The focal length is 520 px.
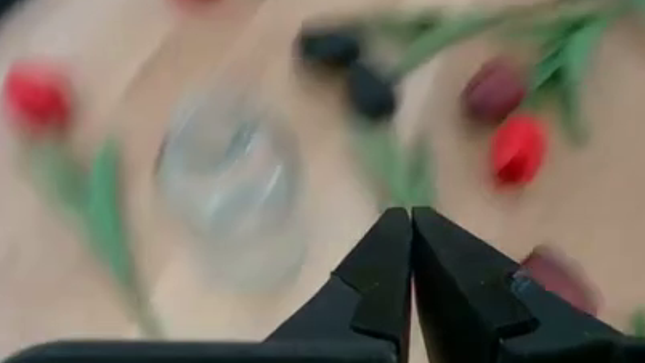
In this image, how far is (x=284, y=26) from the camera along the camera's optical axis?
0.378 meters

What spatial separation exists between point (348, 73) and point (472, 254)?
0.882 ft

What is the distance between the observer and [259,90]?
1.163ft

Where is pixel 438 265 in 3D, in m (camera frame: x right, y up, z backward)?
(0.017, -0.012, -0.078)

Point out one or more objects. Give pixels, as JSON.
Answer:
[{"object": "clear glass bottle", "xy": [225, 182]}]

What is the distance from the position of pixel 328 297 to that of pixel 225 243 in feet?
0.812

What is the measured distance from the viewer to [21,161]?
332 mm

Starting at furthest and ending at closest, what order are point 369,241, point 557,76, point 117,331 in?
point 557,76 → point 117,331 → point 369,241

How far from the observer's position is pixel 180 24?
0.379 meters

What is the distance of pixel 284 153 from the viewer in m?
0.335

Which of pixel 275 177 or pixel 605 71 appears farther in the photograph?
pixel 605 71

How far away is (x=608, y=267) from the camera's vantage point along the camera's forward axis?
0.989 ft

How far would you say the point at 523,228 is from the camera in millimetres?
312

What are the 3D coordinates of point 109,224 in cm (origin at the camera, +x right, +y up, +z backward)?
(-12.3, -2.4, -31.3)

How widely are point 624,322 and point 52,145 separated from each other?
36.0cm

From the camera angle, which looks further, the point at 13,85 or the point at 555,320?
the point at 13,85

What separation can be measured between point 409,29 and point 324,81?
7.8cm

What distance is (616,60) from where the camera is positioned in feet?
1.201
